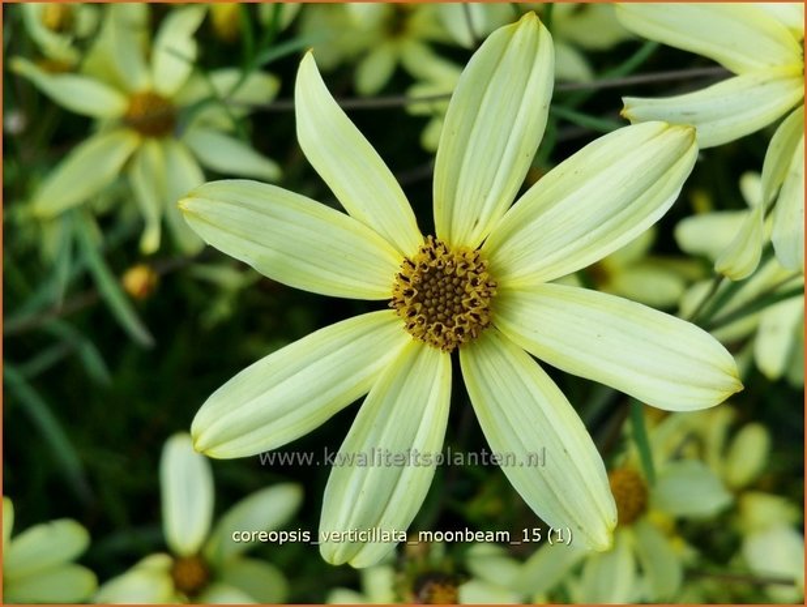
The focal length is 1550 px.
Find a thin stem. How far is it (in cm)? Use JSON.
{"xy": [558, 88], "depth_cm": 13.8}
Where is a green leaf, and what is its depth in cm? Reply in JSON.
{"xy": [111, 286], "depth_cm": 16.5}
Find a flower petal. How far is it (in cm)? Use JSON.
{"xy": [619, 345], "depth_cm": 12.1}
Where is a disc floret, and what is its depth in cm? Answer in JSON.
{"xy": [444, 294], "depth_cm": 12.5}
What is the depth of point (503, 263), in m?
0.126
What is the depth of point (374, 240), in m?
0.125
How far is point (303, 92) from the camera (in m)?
0.121
